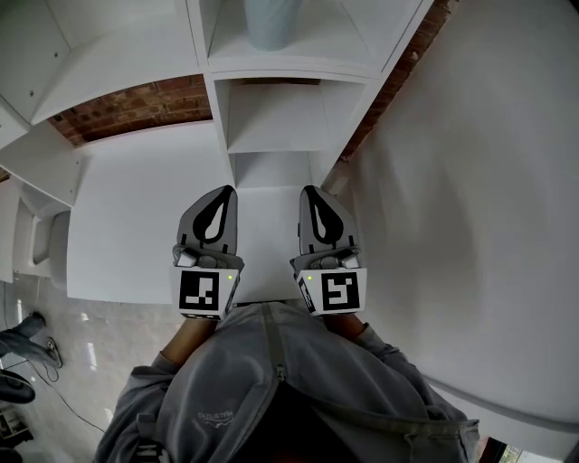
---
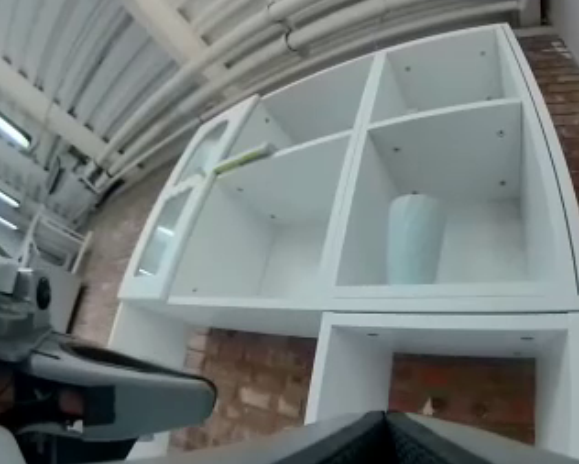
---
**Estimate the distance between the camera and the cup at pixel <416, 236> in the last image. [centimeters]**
31.0 centimeters

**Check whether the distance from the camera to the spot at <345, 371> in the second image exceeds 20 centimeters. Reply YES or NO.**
YES

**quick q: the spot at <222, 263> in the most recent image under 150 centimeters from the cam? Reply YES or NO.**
YES

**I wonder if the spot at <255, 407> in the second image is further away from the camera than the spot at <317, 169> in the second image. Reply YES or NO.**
YES

